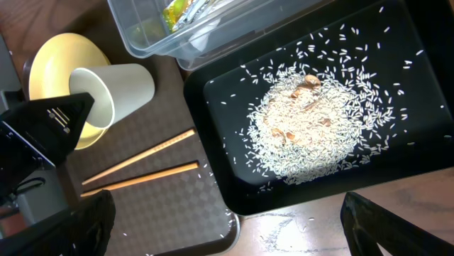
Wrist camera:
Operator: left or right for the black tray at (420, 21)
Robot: Right
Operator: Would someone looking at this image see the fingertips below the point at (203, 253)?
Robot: No
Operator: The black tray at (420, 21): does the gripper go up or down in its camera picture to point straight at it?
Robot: Up
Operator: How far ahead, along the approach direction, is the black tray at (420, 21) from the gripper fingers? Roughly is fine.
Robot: Around 187mm
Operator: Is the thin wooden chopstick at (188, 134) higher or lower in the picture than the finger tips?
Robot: Higher
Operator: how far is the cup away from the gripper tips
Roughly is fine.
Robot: Around 229mm
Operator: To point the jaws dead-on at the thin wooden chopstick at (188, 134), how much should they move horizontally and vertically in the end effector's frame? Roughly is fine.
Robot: Left 54mm, down 75mm
